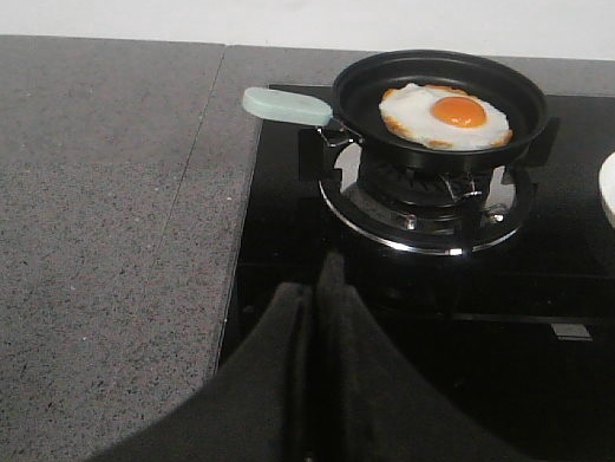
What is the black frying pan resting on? On the stove burner
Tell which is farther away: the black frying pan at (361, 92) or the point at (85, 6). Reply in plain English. Between the black frying pan at (361, 92) and the point at (85, 6), the one lying at greater depth is the point at (85, 6).
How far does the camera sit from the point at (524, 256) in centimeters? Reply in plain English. From where the picture was taken, the point at (524, 256) is about 43.5 cm away.
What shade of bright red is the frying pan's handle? The handle isn't red; it is a pale mint green.
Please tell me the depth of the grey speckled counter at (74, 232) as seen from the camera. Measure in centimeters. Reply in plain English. In camera coordinates, the grey speckled counter at (74, 232) has a depth of 45.5 cm.
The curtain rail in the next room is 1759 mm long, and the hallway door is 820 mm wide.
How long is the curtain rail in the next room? The curtain rail is 1759 mm long.
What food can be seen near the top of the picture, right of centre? Egg
